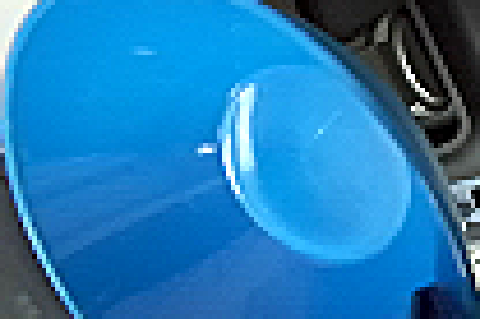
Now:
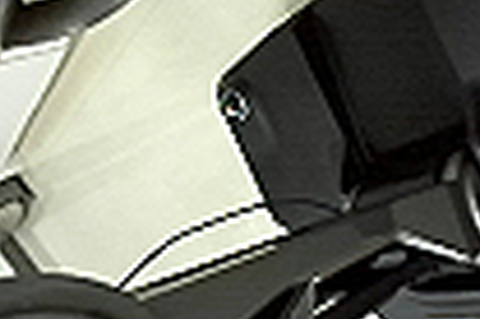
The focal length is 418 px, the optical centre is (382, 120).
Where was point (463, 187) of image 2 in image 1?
[394, 36]
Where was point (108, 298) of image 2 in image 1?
moved
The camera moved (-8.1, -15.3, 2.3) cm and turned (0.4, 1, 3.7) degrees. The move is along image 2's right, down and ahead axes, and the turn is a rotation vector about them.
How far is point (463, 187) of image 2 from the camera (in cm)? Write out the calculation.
Same point in image 1: (394, 36)
Lens distortion: small
Without the rotation = (394, 36) rotated by (-0.4, -1, -3.7) degrees = (381, 39)
Parallax in y = 39 - 187 = -148 px
Pixels from centre = 39 - 120 = -81 px
Depth = (focal length × move down - pixels from centre × move ahead) / parallax = (418 × (-15.3) - (-81) × 2.3) / (-148) = (-6395.4 - (-186.3)) / (-148) = -6209.1 / (-148) = 42.0 cm
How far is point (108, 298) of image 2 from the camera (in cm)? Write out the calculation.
Same point in image 1: it moved, so can't triangulate
Depth ≈ 18.3 cm
